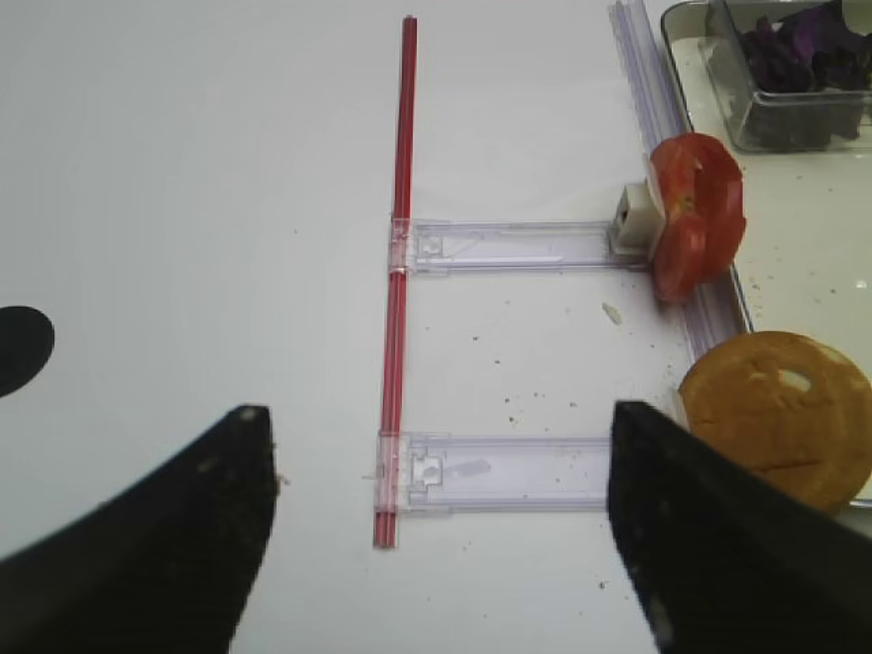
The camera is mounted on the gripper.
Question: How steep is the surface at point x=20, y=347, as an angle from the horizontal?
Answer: 1°

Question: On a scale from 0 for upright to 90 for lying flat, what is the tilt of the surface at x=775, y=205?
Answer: 89°

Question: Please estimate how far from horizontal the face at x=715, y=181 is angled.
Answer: 40°

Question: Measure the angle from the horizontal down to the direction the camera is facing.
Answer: 60°

